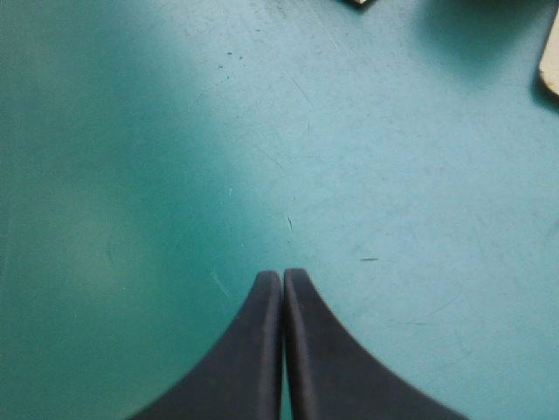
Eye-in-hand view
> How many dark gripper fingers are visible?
Two
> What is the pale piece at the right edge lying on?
It is lying on the scratched teal-green surface.
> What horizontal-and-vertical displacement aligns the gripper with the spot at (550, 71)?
right by 17.7 centimetres; up by 4.3 centimetres
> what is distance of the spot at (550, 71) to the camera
28.2 centimetres
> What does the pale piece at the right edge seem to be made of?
It looks like it is made of wood.
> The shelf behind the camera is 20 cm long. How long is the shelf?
20 cm
